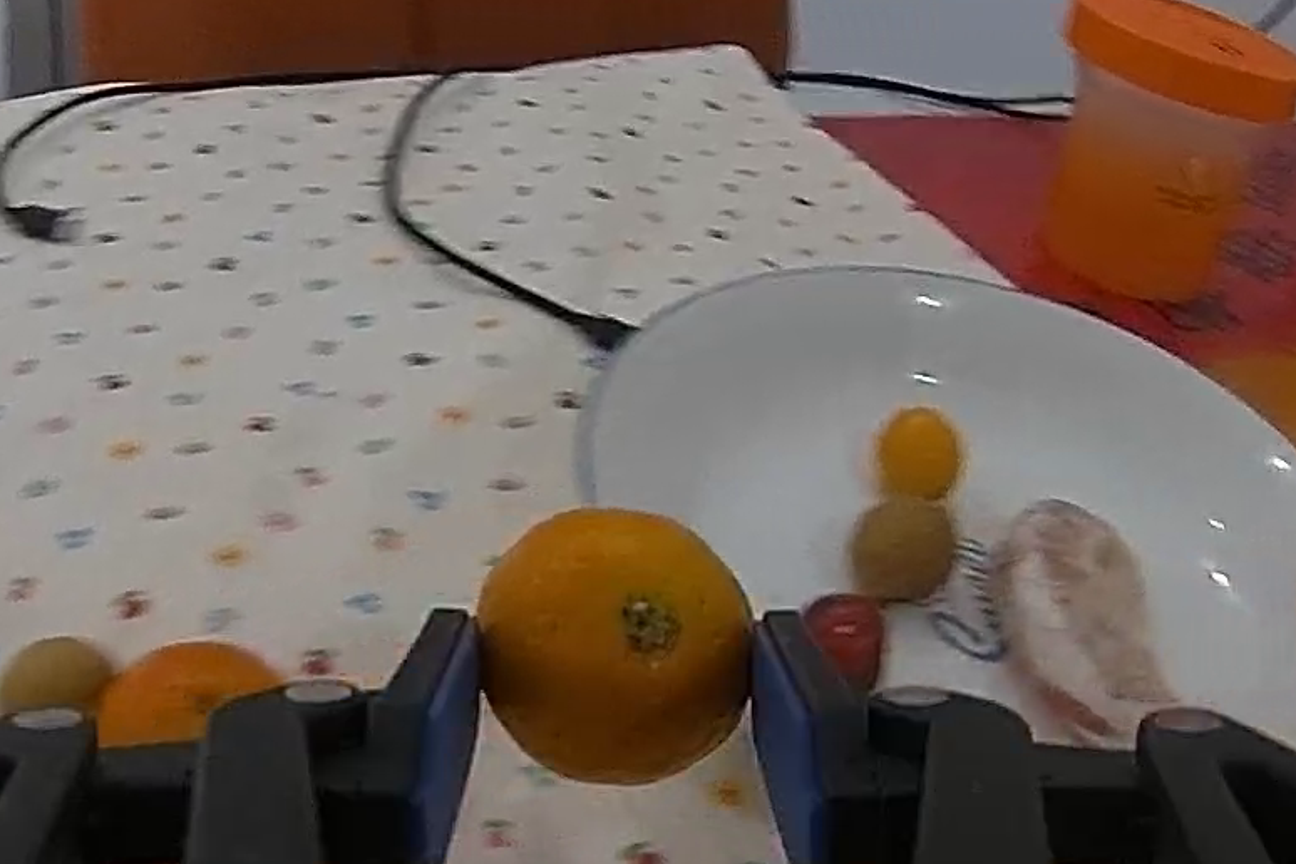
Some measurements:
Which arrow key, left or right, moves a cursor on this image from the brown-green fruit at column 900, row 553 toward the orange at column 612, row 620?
left
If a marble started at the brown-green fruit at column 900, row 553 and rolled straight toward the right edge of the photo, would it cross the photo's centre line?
no
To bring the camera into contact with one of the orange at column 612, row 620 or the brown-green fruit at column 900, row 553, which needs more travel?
the brown-green fruit
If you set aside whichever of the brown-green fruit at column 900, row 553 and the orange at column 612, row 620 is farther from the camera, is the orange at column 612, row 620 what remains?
yes
